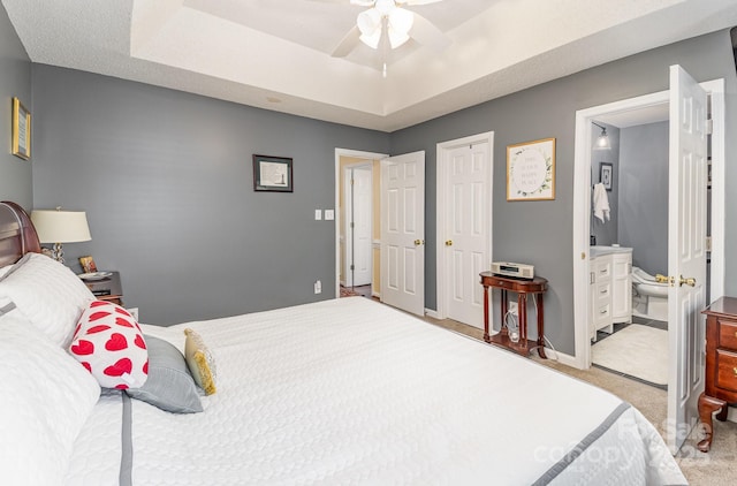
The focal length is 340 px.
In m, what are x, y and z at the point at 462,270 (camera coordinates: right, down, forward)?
(1.08, 0.31, 3.97)

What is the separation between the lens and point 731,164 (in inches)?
84.0

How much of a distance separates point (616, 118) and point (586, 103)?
6.38 ft

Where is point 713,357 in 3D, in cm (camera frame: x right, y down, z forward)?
(188, 62, 188)

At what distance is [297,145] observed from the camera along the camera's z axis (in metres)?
4.00

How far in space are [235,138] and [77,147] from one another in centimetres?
129

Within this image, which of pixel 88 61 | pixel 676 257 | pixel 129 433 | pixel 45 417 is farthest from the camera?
pixel 88 61

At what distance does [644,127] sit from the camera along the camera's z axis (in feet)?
14.8

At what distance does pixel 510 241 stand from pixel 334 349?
2.43 metres

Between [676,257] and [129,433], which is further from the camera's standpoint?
[676,257]

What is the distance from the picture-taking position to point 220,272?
11.6 ft

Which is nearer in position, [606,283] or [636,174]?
[606,283]

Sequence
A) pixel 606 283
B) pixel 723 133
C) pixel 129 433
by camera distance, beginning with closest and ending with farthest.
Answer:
1. pixel 129 433
2. pixel 723 133
3. pixel 606 283

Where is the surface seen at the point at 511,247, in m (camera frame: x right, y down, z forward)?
(1.42, 0.04, 3.40)

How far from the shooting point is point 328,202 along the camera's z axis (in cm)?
426

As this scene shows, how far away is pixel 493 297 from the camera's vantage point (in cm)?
362

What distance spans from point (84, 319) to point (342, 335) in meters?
1.07

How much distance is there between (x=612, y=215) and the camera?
4758 millimetres

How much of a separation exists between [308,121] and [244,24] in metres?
1.26

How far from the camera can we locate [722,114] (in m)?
2.15

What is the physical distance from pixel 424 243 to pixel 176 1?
3.28 m

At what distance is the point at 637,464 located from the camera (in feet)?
3.69

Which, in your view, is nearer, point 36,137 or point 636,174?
point 36,137
